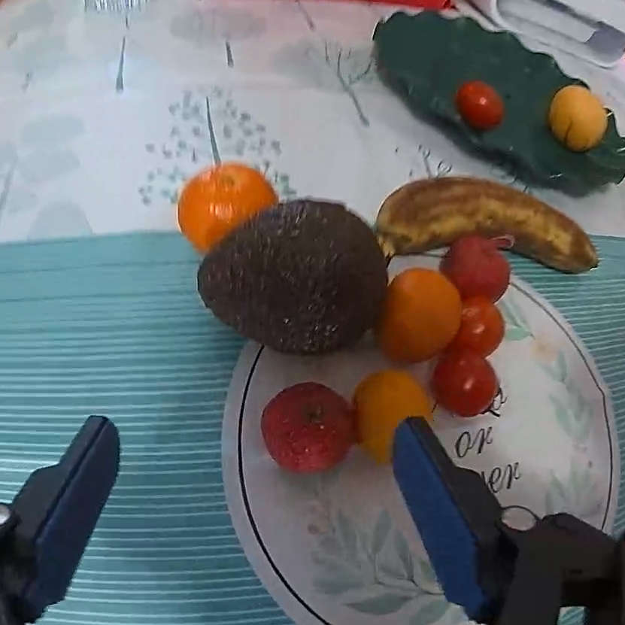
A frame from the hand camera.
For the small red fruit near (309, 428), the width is 0.033 m.
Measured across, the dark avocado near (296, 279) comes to 0.064 m.
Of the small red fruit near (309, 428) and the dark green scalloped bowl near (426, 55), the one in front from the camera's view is the small red fruit.
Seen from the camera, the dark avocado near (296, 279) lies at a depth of 0.157 m.
